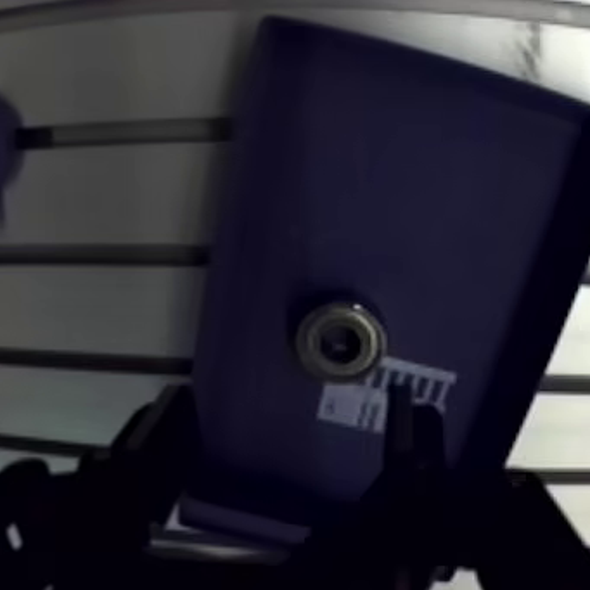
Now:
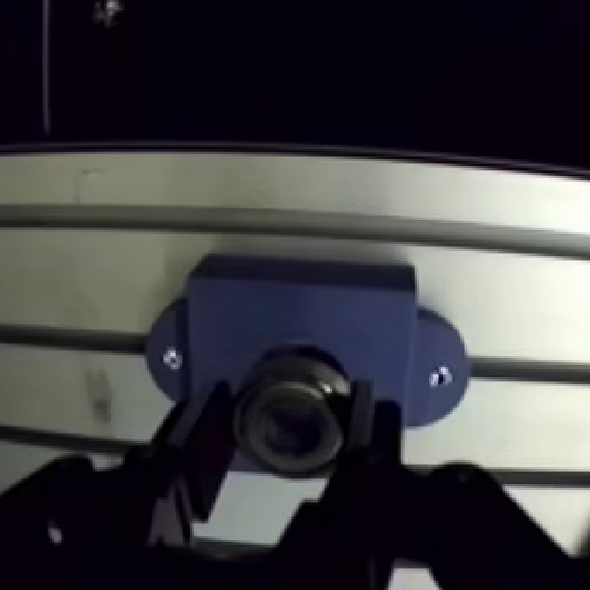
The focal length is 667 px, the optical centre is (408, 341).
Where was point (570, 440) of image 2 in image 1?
[120, 207]
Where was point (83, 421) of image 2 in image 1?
out of view
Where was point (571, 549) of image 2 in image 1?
[166, 345]
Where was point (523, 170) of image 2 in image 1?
out of view
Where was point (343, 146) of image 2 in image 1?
out of view
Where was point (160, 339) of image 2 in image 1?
out of view
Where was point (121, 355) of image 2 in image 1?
out of view
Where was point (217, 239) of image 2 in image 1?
out of view
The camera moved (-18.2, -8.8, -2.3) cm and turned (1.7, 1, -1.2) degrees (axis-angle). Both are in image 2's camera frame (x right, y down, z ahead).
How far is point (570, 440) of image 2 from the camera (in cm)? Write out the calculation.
In image 1: (120, 207)
Lens distortion: too large to triangulate
Depth ≈ 26.2 cm
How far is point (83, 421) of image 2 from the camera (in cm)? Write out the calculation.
In image 1: out of view, so can't triangulate
Depth ≈ 25.5 cm
